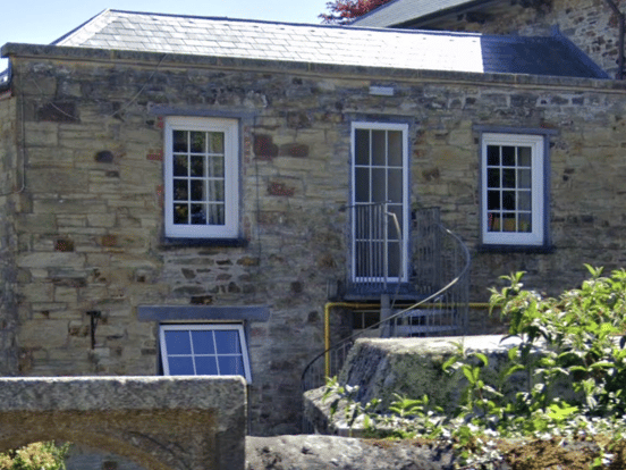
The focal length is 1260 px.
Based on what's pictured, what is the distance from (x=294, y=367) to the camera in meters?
14.2

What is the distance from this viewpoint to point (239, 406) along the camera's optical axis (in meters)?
4.20

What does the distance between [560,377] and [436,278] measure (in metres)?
8.70

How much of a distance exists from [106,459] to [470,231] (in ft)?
16.5

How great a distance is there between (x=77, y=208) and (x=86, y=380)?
377 inches

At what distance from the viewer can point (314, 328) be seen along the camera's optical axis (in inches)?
563

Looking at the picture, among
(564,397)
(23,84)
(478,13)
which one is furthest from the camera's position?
(478,13)

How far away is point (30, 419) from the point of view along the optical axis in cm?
408

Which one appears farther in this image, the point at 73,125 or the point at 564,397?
the point at 73,125

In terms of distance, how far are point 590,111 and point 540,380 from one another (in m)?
10.1

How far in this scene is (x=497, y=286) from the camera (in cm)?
1522

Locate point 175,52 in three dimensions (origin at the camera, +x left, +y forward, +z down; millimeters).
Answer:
(1536, 14031, -2029)

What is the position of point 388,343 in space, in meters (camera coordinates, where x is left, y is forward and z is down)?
(-0.40, 6.66, 0.57)

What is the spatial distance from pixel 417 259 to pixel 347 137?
5.41 ft

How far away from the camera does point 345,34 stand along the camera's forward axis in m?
16.6

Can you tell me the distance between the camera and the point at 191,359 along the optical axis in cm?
1388

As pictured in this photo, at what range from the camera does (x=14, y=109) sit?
1330 cm

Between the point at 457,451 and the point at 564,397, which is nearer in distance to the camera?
the point at 457,451

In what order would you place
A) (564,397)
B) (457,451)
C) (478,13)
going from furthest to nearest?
(478,13)
(564,397)
(457,451)

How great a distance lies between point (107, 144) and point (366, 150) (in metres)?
3.10

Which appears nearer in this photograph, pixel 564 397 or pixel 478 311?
pixel 564 397

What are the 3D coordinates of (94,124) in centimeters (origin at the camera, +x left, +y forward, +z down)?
(235, 1351, -119)

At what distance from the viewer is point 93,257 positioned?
13480 mm
